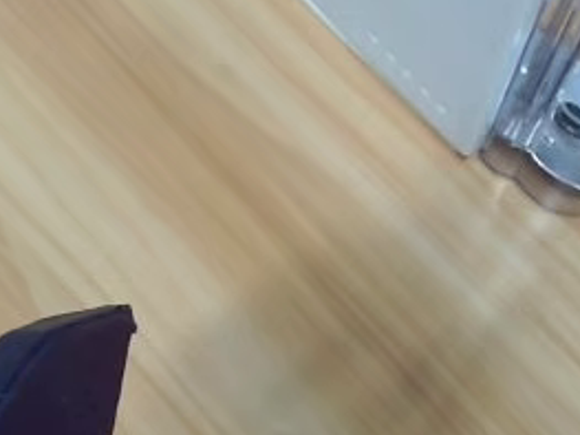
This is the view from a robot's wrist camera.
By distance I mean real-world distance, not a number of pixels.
the spot at <466, 133> / the spot at <230, 168> distance: 112 mm.
distance from camera to the spot at <342, 314>: 292 mm.
lens-to-spot at <230, 168> distance: 325 mm.
the spot at <499, 115> distance to camera: 286 mm.
depth to the spot at <135, 433>: 274 mm.
the spot at <122, 409> depth from viewpoint: 279 mm.
